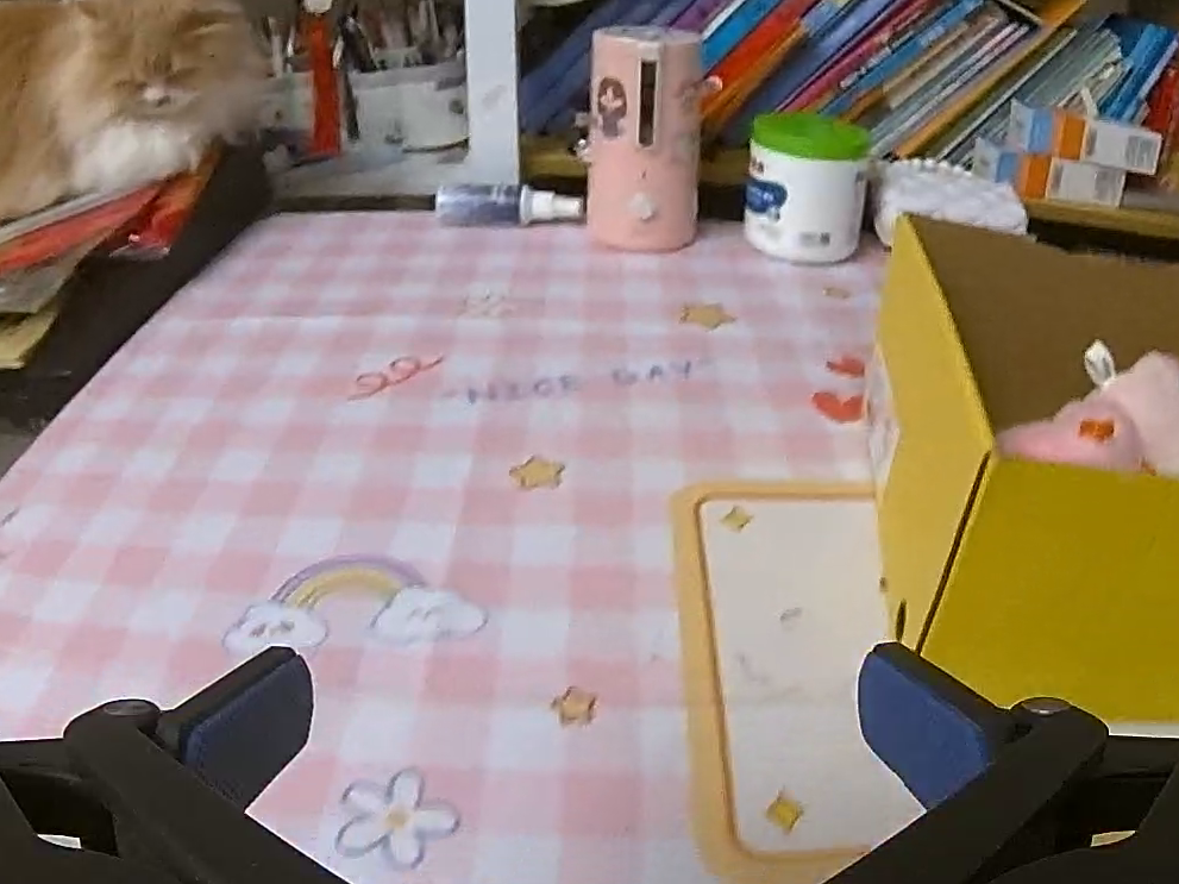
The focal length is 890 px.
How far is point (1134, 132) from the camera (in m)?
0.67
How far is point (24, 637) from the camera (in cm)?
31.7
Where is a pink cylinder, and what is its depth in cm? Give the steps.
Location: (643, 138)
Edge pixels: (587, 136), (699, 142)
Span in pixels = √((699 − 587)² + (142 − 136)²) = 112 px
Actual span ≈ 8.1 cm
Depth = focal length × actual span ÷ span in pixels = 890 × 8.1 ÷ 112 = 64.4 cm
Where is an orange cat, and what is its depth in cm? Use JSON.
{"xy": [63, 96], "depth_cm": 56.4}
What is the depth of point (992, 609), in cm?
26.9
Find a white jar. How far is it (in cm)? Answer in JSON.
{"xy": [807, 188], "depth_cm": 60.9}
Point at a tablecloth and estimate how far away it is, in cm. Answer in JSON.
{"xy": [349, 453], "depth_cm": 43.5}
